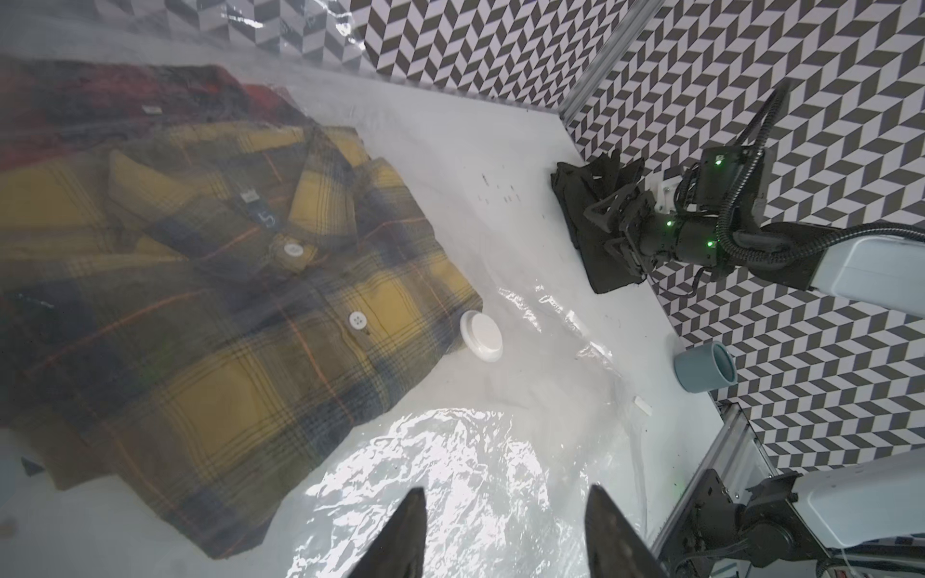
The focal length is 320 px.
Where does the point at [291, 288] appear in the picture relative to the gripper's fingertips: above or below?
above
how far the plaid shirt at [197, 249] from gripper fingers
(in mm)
259
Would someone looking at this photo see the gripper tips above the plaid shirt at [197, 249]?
no
